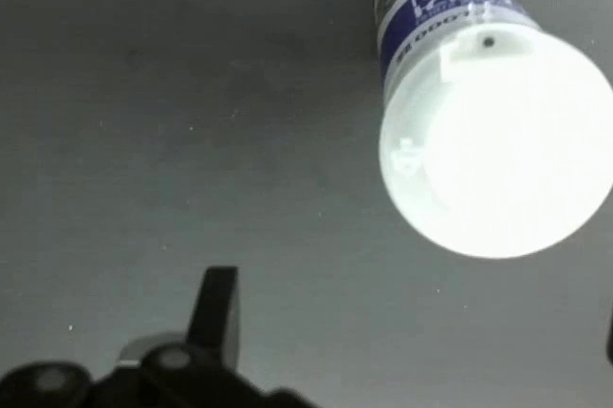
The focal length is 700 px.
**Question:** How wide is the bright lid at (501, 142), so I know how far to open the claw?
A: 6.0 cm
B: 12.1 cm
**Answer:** A: 6.0 cm

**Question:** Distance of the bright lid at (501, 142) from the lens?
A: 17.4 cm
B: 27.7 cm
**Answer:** A: 17.4 cm

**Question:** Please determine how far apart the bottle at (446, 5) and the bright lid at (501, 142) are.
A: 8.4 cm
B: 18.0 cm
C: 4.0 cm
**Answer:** A: 8.4 cm

